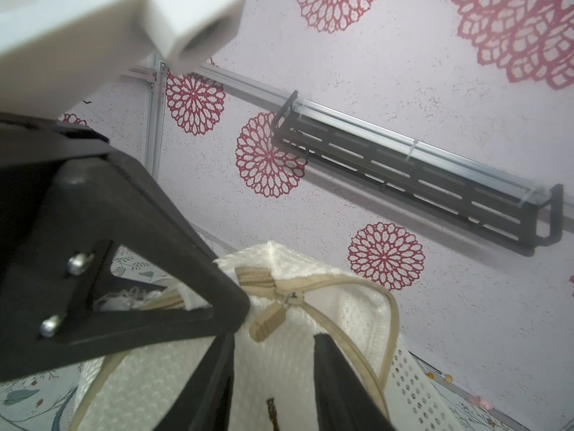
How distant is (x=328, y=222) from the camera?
2.084ft

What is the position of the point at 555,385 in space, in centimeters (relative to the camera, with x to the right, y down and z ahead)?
(57.3, 33.9, 55.6)

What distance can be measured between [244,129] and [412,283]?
0.562 meters

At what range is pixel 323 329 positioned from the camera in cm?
11.9

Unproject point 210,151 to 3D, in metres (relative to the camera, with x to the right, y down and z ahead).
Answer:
(-0.227, -0.176, 0.695)

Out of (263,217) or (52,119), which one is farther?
(263,217)

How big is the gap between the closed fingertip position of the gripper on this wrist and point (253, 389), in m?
0.028

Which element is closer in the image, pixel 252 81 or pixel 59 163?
pixel 59 163

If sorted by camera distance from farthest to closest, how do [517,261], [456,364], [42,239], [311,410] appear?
[456,364], [517,261], [311,410], [42,239]

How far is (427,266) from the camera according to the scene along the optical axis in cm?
58.3

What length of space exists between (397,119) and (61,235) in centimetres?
56.8

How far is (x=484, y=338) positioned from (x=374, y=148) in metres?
0.483

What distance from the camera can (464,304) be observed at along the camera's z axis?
579 millimetres

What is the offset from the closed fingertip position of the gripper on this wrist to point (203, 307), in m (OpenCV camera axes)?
(-0.030, -0.014, 0.002)

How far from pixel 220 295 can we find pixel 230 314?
1.0cm

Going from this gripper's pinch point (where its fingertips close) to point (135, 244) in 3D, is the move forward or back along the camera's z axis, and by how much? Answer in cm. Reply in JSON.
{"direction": "back", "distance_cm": 2.3}

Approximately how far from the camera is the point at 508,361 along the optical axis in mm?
579

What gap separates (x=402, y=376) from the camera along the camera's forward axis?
489mm

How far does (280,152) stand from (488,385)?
2.378 feet

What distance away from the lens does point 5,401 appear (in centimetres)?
29.5

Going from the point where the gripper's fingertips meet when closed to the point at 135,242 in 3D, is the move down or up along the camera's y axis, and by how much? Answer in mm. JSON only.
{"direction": "up", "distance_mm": 41}

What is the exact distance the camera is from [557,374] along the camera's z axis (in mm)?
551

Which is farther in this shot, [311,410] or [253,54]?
[253,54]

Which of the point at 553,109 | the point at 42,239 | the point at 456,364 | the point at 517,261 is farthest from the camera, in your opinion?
the point at 456,364

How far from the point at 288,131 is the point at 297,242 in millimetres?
293

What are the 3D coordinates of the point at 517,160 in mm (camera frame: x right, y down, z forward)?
(428, -96, 472)

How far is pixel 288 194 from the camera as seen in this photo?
0.650m
